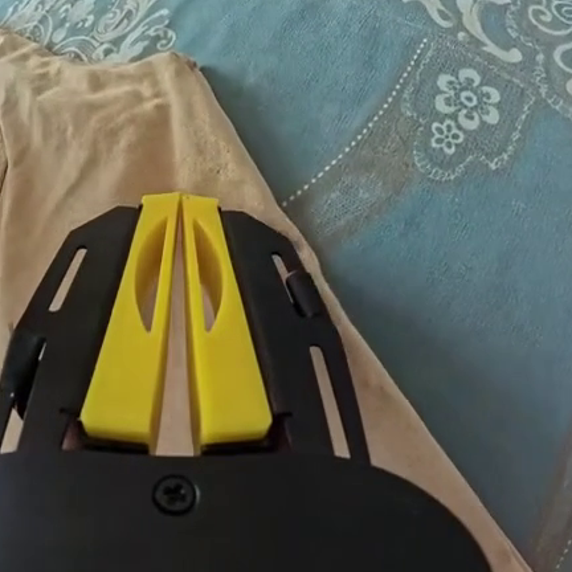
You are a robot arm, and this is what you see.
The point at [43, 236] from the point at [0, 159], distance, in centimetres? -> 8.4 cm
From the viewpoint of this shot, is the point at [379, 225] under 7.6 cm away? (yes/no) -> no
How far are the point at [44, 211] and the point at [456, 286] from each other, in centimetres? -> 23.2 cm
Please determine how far apart the point at [4, 172] and the point at [466, 70] are. [centimetres] -> 30.6 cm
